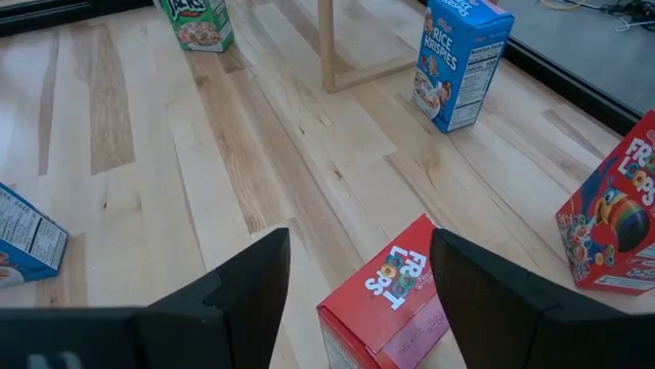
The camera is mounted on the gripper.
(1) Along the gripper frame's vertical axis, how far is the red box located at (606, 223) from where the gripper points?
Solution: Down: 5.2 cm
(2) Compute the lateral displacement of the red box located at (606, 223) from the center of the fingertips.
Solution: Right: 18.6 cm
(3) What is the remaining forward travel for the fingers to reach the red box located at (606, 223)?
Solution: 11.5 cm
